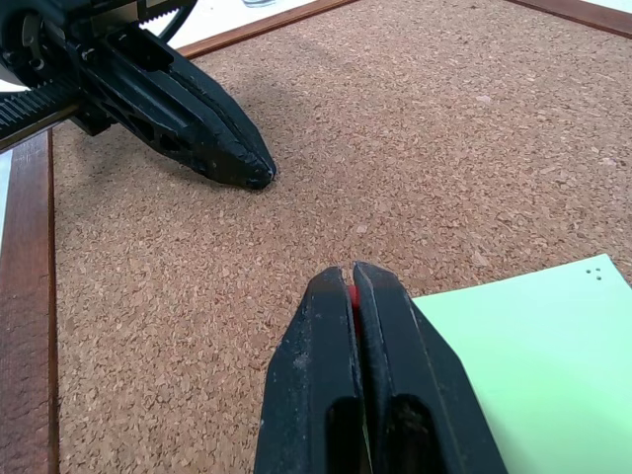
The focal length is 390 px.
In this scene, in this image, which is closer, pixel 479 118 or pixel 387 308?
pixel 387 308

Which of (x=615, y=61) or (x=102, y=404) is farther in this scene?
(x=615, y=61)

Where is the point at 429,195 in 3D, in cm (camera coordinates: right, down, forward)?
(3.9, -1.5, 12.9)

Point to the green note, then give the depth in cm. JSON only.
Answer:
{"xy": [538, 356], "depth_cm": 9.0}

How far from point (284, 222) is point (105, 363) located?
0.07 meters

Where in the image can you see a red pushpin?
(350, 289)

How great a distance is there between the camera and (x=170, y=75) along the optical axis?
0.14m

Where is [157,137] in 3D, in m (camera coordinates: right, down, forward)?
(-0.054, -0.035, 0.135)

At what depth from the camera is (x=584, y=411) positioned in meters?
0.08

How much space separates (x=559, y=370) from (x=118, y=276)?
0.414ft

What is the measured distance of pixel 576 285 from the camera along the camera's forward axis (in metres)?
0.10

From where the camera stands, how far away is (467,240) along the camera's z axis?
115 millimetres

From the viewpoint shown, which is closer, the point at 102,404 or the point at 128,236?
the point at 102,404

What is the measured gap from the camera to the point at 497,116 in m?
0.15

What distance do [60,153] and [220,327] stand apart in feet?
0.45

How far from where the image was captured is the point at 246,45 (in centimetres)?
23.2

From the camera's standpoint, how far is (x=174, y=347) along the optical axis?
0.11m

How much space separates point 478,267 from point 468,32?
153 millimetres

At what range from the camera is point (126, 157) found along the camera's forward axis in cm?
17.1
